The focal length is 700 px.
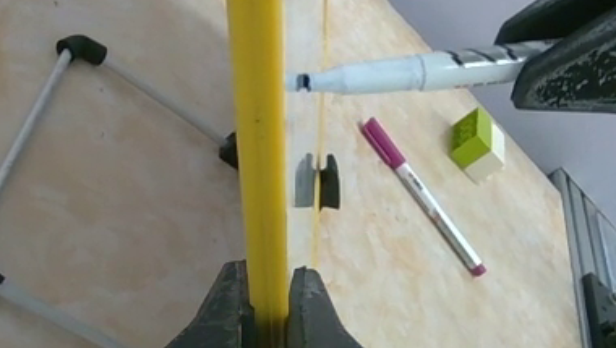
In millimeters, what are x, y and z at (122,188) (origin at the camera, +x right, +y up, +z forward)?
(-82, -7, 307)

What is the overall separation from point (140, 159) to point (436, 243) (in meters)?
0.261

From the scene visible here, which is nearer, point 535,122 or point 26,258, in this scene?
point 26,258

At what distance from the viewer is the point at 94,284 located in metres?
0.265

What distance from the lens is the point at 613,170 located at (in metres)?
0.885

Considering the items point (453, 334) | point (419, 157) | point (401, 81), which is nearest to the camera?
point (401, 81)

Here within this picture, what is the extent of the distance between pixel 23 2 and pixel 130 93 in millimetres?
66

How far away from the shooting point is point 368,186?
48.6 centimetres

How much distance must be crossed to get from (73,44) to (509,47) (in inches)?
8.69

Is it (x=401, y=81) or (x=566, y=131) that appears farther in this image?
(x=566, y=131)

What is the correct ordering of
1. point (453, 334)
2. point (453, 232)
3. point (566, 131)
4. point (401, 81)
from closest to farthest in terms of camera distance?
point (401, 81), point (453, 334), point (453, 232), point (566, 131)

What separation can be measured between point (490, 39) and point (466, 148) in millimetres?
255

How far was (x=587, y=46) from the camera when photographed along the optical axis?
0.180 m

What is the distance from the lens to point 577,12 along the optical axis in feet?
0.611

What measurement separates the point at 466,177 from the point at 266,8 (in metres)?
0.579

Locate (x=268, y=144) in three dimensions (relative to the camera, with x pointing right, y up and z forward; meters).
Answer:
(-0.005, 0.004, 0.094)

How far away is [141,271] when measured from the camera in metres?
0.287

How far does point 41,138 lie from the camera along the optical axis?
0.288 m

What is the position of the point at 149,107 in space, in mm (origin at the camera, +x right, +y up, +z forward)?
(-81, 34, 353)

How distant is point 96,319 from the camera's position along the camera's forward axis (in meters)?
0.256

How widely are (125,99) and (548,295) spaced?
43.1 cm

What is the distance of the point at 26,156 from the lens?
10.88 inches

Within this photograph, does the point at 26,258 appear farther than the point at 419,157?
No
